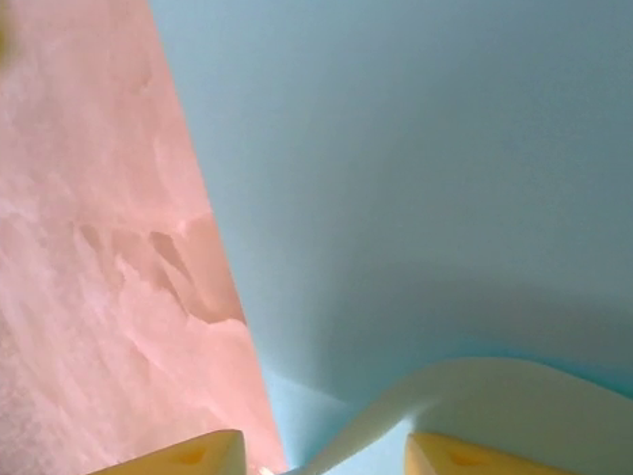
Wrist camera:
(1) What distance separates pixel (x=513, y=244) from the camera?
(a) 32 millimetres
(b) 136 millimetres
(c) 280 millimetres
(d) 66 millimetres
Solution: d
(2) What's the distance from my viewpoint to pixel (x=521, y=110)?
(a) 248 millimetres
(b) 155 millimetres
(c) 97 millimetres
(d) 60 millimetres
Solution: d
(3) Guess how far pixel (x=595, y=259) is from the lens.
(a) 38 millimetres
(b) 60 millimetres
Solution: b
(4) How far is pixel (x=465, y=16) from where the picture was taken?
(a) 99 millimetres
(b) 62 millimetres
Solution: b
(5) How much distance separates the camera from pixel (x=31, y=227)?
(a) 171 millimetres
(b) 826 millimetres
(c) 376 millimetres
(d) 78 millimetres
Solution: a
